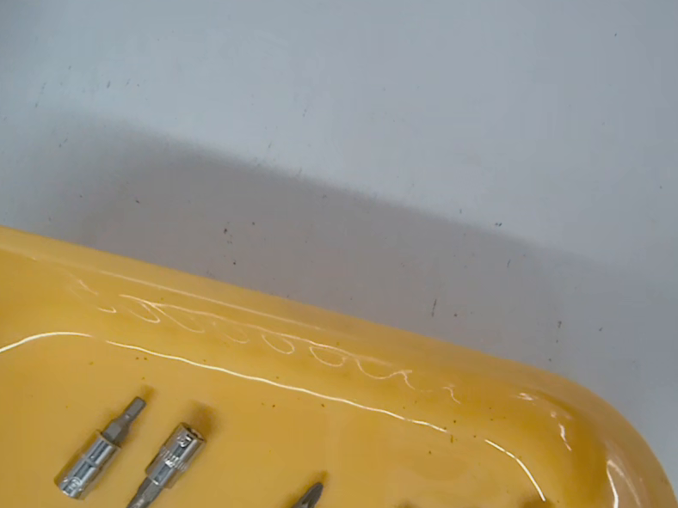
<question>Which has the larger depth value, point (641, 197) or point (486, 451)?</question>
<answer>point (641, 197)</answer>
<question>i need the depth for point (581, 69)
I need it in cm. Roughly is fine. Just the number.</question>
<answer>25</answer>
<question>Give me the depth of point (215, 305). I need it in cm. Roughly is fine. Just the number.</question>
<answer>15</answer>
